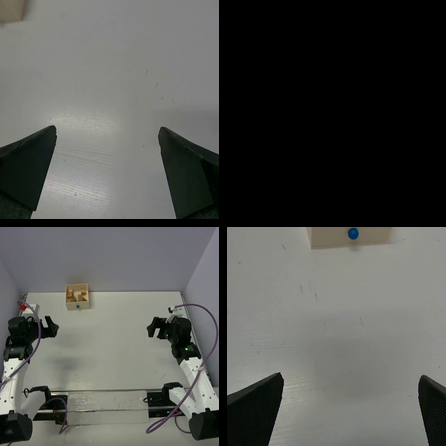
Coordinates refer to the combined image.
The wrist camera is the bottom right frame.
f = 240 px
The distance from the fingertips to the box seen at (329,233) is 0.34m.
